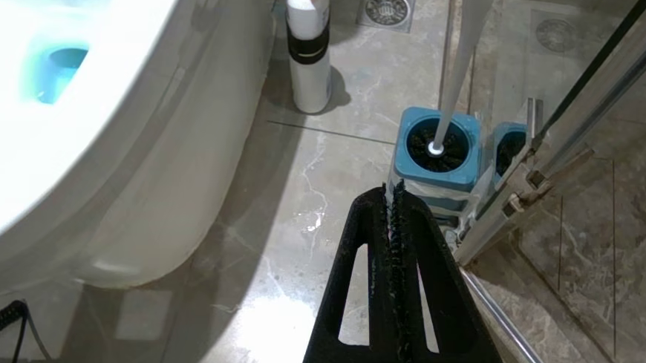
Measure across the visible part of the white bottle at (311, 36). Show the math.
Physical span ≈ 5.4 cm
Edges: (287, 36), (329, 36)
Span in the image = 329 - 287 = 42 px
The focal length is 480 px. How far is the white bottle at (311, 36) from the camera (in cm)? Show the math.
Distance from the camera = focal length * physical span / span in the image = 480 * 5.4 / 42 = 61.7 cm
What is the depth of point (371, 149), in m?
0.769
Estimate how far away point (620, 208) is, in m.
0.711
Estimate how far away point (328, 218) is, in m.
0.716
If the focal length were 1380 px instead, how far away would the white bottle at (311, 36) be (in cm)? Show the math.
Distance from the camera = focal length * physical span / span in the image = 1380 * 5.4 / 42 = 177.4 cm
